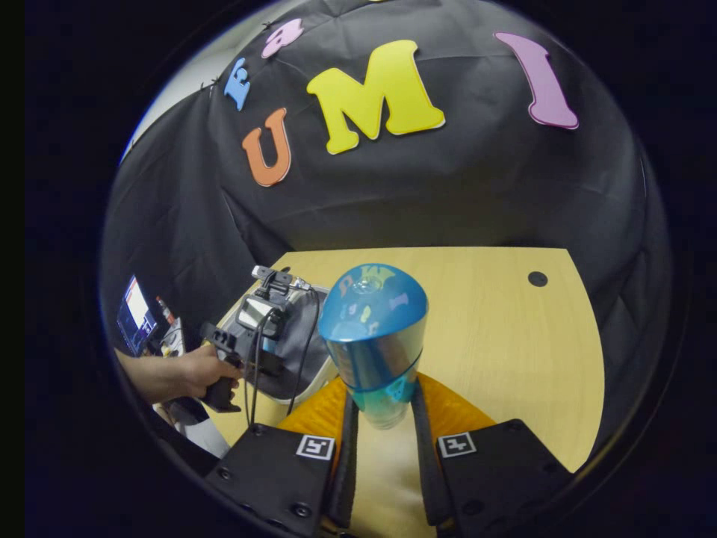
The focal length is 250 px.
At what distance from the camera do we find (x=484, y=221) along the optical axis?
61.6cm

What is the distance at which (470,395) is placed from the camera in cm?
31.4

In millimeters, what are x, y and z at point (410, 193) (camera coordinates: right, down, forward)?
(145, -248, 668)

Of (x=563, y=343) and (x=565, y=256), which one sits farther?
(x=565, y=256)

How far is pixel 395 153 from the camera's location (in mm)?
608

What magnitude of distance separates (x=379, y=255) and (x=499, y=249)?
1.220 feet

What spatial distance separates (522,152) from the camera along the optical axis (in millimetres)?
446

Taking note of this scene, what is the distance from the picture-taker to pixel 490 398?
11.58 inches

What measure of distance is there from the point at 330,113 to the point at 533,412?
0.926m

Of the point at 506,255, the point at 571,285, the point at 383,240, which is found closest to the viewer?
the point at 571,285

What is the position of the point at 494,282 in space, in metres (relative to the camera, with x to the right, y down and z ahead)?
(0.315, 0.028, 0.511)

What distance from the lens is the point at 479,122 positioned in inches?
17.71

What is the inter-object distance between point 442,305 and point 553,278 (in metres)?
0.289

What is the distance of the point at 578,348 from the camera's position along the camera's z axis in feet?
0.929

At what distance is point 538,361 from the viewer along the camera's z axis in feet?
1.014

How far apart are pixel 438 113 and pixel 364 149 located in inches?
9.75

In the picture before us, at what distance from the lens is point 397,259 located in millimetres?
730

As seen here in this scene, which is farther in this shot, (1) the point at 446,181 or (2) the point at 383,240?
(2) the point at 383,240

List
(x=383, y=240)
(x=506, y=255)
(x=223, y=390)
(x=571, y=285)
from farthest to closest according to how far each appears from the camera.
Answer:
(x=383, y=240)
(x=506, y=255)
(x=571, y=285)
(x=223, y=390)

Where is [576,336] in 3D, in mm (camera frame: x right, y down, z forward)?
(404, 131, 303)

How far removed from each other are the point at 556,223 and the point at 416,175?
0.420m

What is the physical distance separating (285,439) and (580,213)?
77.5 centimetres

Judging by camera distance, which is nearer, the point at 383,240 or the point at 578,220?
the point at 578,220
